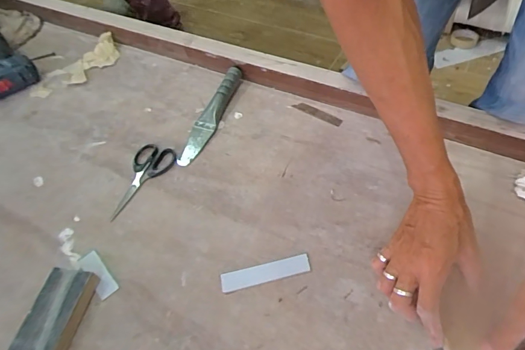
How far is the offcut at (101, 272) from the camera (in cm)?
47.3
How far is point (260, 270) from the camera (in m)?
0.457
